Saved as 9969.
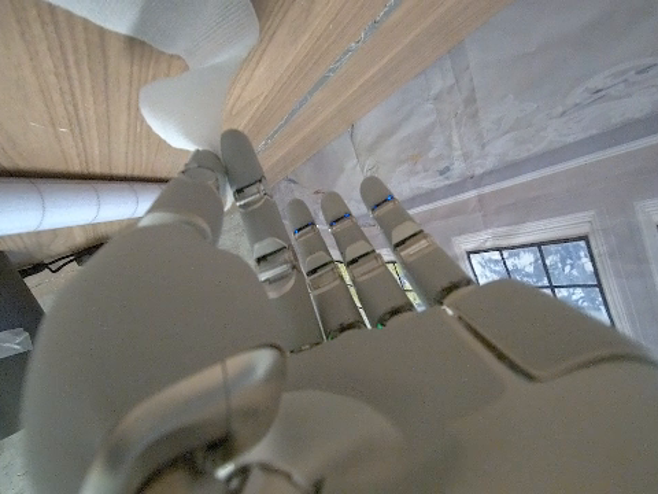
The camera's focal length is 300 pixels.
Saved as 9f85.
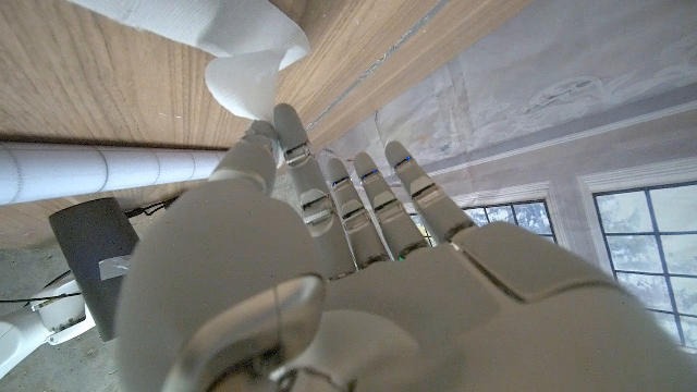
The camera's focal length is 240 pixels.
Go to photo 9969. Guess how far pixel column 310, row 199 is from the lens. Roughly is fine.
Approx. 84 centimetres
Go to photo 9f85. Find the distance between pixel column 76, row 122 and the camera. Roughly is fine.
Approx. 17 centimetres
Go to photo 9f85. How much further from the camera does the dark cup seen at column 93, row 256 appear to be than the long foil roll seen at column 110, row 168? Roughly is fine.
Approx. 13 centimetres
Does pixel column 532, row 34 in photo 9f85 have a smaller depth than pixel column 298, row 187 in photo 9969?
Yep
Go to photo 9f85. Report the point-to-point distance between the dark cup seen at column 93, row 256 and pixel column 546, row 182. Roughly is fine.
Approx. 73 centimetres
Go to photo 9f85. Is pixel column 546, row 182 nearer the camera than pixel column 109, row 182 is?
Nope
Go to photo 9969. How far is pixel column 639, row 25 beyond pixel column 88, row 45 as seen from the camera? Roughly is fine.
Approx. 21 centimetres
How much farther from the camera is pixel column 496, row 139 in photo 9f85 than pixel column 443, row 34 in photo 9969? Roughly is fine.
7 centimetres
